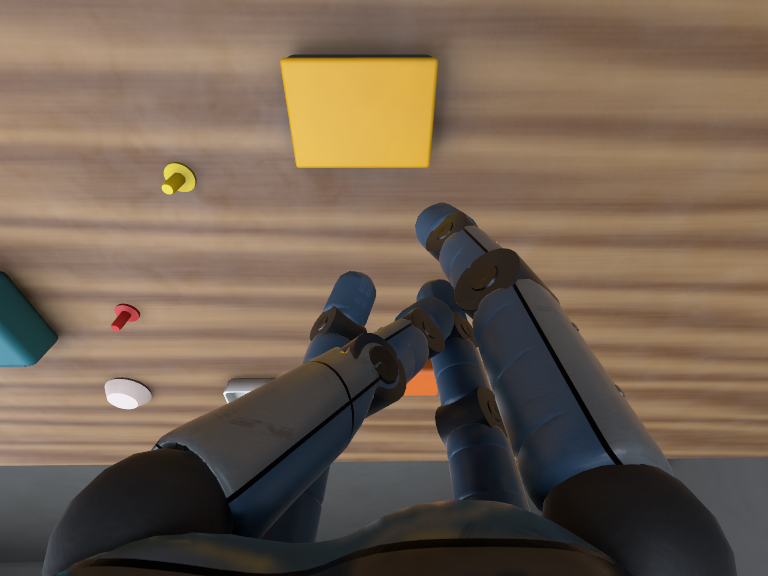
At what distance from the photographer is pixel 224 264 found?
0.351 m

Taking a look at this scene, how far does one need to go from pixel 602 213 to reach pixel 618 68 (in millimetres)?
116

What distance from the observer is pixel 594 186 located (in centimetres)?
30.4

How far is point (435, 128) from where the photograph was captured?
0.273m

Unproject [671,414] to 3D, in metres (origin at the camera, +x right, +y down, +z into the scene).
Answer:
(0.424, 0.186, 0.531)

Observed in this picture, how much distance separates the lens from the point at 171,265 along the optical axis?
1.150 feet

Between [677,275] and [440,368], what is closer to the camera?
[440,368]

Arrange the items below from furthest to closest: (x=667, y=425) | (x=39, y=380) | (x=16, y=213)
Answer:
(x=667, y=425), (x=39, y=380), (x=16, y=213)

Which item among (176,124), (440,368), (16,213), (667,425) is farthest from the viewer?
(667,425)

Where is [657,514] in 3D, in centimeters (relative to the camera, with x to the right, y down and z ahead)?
(2.9, 2.4, 3.8)

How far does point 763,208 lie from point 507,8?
29.4cm

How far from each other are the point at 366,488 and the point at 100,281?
7.998 feet

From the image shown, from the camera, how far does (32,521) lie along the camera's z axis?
2.695 meters

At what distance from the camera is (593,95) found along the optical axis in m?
0.260

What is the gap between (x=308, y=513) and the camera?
0.307 ft

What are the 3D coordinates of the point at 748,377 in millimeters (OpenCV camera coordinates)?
(482, 118, 476)

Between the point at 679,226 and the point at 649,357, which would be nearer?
the point at 679,226

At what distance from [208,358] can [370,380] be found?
42.4cm

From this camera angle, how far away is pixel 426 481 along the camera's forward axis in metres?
2.334

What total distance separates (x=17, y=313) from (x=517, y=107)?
49.9 centimetres

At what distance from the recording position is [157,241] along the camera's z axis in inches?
13.12

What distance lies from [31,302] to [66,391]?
165 millimetres
